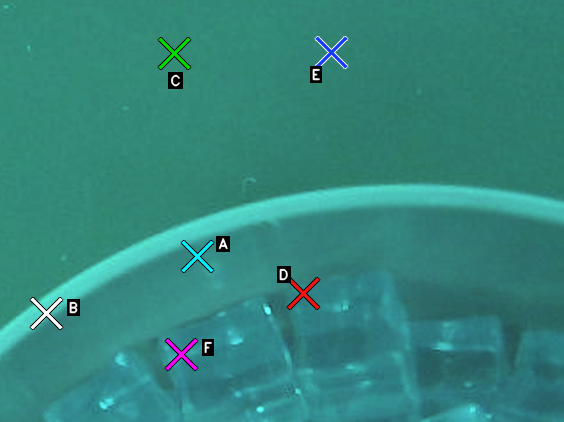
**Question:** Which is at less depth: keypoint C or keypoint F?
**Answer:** keypoint F

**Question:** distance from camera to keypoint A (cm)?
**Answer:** 13.7

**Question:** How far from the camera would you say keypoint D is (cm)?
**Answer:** 16.5

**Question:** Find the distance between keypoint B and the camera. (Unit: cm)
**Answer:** 12.6

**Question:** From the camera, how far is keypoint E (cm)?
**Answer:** 23.4

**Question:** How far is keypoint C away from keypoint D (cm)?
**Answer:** 9.8

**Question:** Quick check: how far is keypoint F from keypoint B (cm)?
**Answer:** 4.4

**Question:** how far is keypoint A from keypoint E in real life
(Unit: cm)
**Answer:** 11.4

